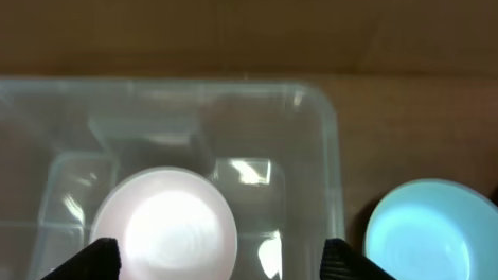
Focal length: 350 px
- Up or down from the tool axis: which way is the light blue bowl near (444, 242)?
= down
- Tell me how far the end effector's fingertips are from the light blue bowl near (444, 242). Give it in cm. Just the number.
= 30.8
